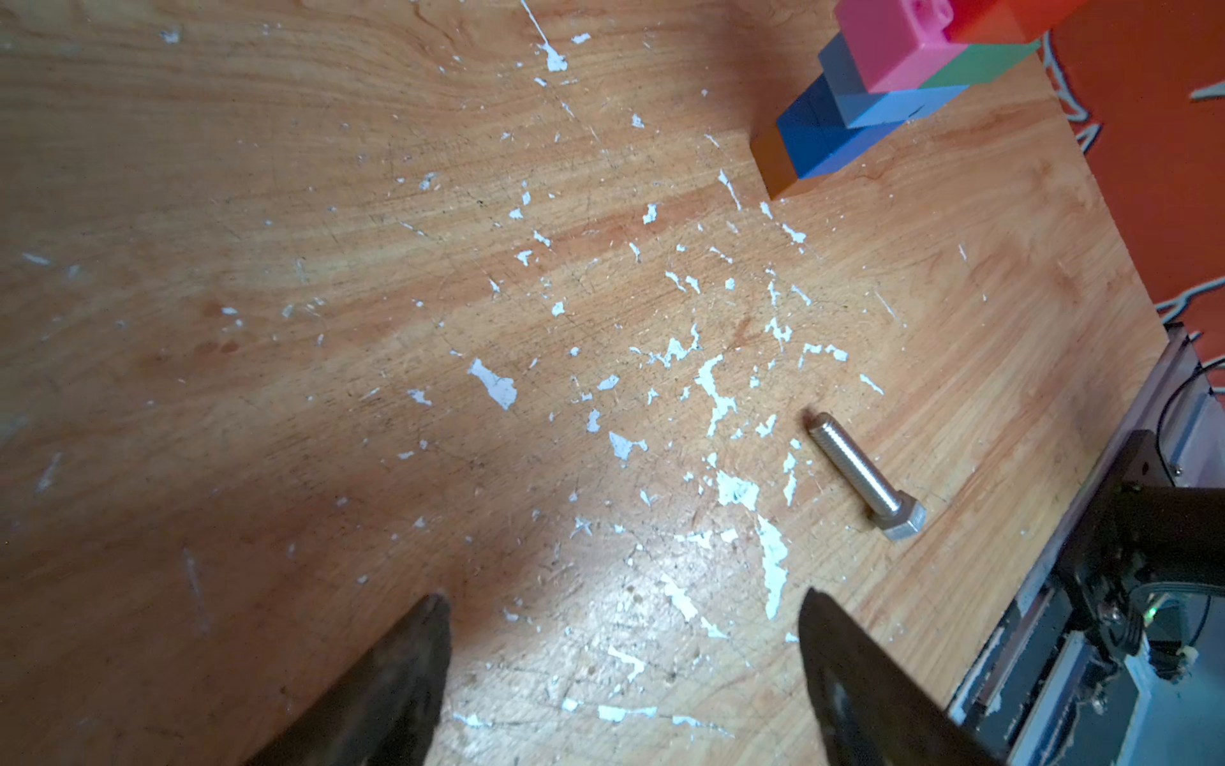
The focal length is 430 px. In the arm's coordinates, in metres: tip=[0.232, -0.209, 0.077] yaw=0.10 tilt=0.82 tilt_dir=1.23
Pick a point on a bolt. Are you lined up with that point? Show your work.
Bolt: pixel (899, 514)
Going straight down, the gripper lands at: (546, 567)
Gap right in the image ≈ 0.166 m
Gap up in the image ≈ 0.013 m
Image right, in the arm's axes = (cos(yaw), sin(yaw)) = (cos(0.10), sin(0.10)) = (0.995, 0.100)
Image up, in the arm's axes = (-sin(yaw), cos(yaw)) = (-0.100, 0.995)
Move = gap right × image right + gap up × image up = 0.166 × (0.995, 0.100) + 0.013 × (-0.100, 0.995) = (0.164, 0.030) m
New position = tip + move = (0.232, -0.209) + (0.164, 0.030) = (0.396, -0.179) m
Length of the move = √(0.164² + 0.030²) = 0.167 m
Lined up (within 0.02 m)? 0.167 ≥ 0.02, so no
